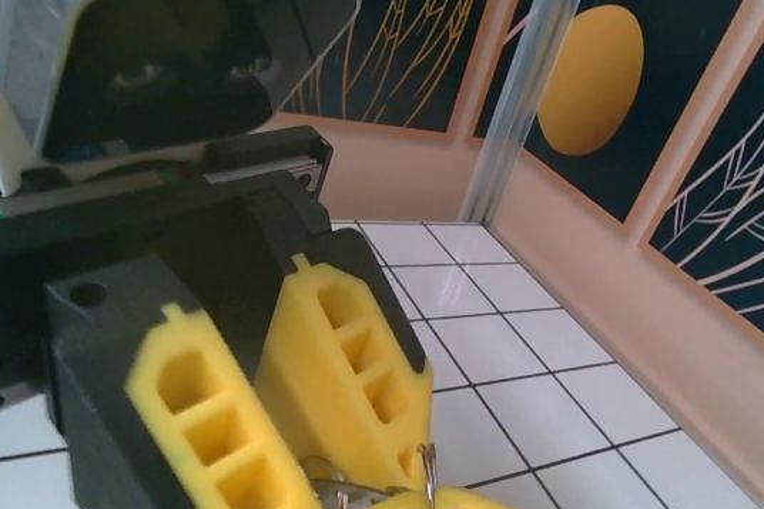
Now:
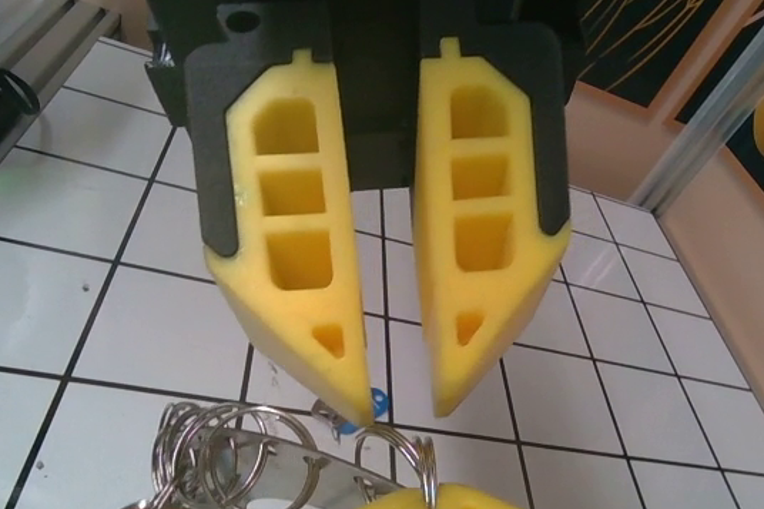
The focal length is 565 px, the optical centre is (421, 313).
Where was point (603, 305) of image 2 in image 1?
[465, 329]
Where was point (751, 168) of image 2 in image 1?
[551, 164]
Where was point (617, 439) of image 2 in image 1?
[517, 454]
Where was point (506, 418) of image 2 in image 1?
hidden
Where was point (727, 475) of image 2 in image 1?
[621, 450]
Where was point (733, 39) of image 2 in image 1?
[498, 56]
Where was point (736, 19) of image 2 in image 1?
[495, 39]
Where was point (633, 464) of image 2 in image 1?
[539, 473]
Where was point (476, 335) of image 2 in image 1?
moved
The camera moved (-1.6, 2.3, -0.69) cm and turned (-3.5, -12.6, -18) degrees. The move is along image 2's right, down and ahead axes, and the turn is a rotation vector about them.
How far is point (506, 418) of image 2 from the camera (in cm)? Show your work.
In image 1: hidden, so can't triangulate
Estimated depth: about 43.0 cm
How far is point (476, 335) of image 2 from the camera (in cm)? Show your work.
In image 1: it moved, so can't triangulate
Estimated depth: about 9.8 cm
